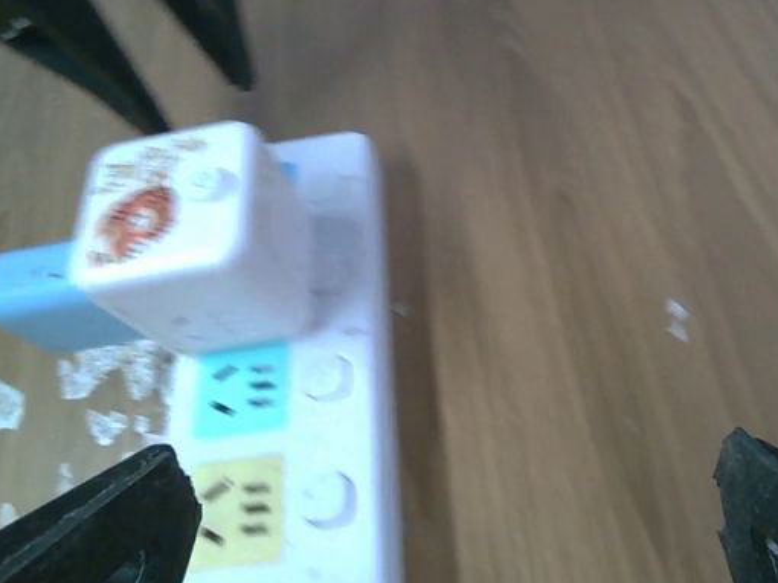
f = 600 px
distance, fingertips to the white cube - 4in
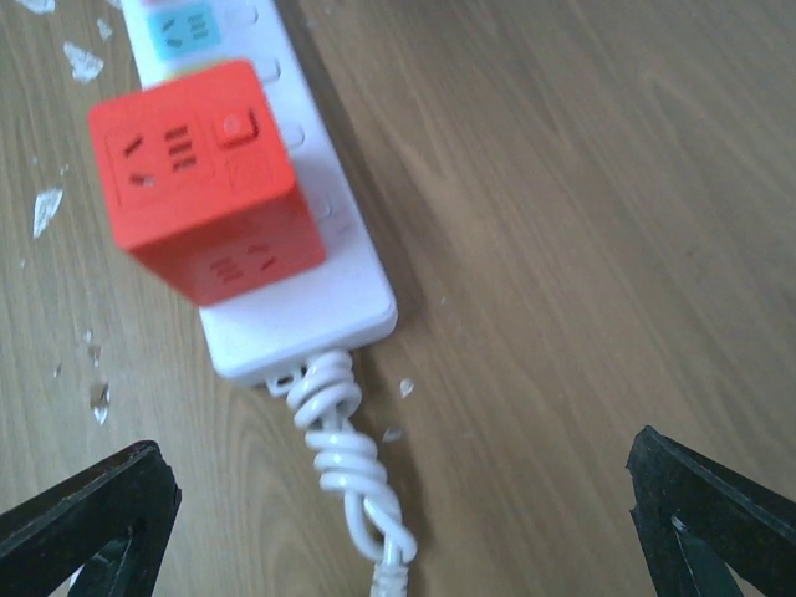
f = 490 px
distance, fingertips to the plug - 4in
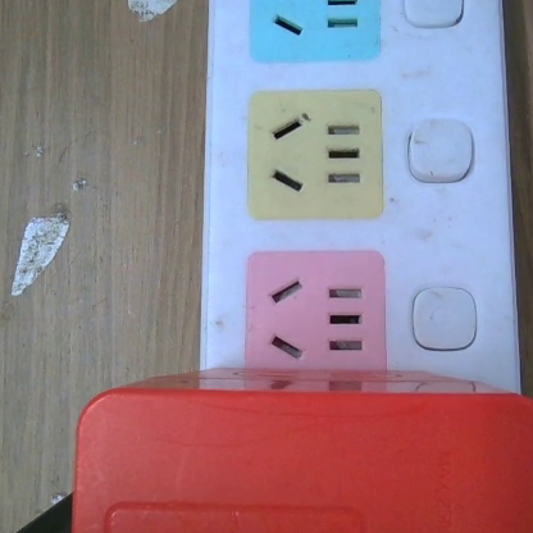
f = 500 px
distance, fingertips to the socket @ (314, 140) - 3in
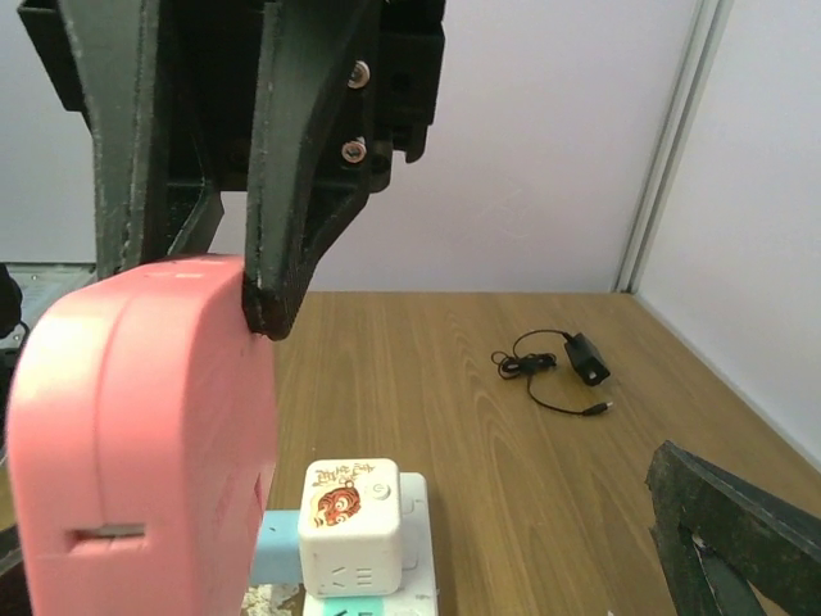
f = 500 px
distance, fingertips to the white cube - 8in
